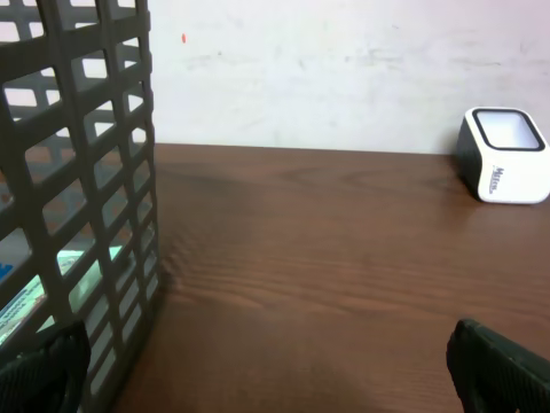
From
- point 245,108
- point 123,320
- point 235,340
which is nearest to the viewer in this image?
point 123,320

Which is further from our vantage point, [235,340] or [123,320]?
[235,340]

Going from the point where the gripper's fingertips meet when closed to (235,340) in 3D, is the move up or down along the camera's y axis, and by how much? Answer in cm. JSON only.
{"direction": "down", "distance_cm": 7.1}

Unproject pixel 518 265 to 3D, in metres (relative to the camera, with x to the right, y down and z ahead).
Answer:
(0.240, 0.058, 0.370)

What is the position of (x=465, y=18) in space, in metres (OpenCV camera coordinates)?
(0.259, -0.254, 0.506)

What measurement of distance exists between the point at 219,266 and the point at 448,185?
337 mm

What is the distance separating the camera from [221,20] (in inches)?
20.99

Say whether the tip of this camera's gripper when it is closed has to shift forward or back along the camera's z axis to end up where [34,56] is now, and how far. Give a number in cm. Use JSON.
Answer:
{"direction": "forward", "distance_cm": 1.9}

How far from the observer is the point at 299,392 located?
0.833 feet

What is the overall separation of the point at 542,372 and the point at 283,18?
0.546 meters

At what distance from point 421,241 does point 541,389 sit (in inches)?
14.02

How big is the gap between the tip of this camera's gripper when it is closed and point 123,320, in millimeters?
163

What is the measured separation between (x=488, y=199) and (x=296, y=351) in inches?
13.14

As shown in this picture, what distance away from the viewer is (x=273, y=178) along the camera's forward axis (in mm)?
525

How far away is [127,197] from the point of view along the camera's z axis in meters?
0.203

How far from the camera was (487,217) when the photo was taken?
17.50 inches

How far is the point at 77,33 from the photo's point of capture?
133mm

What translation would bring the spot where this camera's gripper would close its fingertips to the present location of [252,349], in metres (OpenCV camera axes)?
(-0.014, 0.075, 0.188)

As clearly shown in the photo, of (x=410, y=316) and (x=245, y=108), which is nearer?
(x=410, y=316)

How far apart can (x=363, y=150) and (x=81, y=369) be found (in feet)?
1.854

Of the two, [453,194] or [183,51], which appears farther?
[183,51]

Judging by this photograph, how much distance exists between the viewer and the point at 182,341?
0.947 feet

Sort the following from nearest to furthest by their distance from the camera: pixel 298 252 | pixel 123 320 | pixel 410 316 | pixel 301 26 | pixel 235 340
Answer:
pixel 123 320 → pixel 235 340 → pixel 410 316 → pixel 298 252 → pixel 301 26

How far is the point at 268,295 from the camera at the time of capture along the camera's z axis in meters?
0.332

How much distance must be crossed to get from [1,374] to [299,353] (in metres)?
0.238

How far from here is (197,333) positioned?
0.295m

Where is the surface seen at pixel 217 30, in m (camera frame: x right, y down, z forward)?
(-0.085, -0.257, 0.541)
